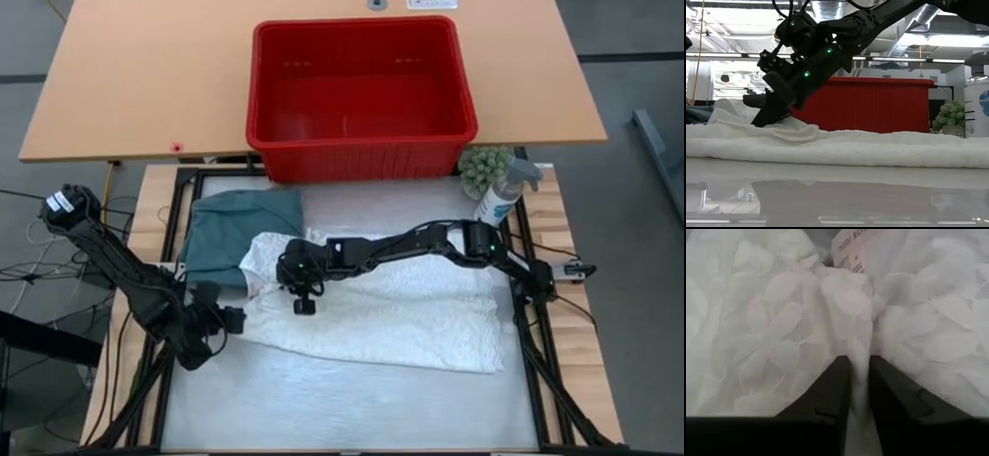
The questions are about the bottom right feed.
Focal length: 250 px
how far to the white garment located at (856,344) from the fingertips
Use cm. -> I estimate 1.0 cm.
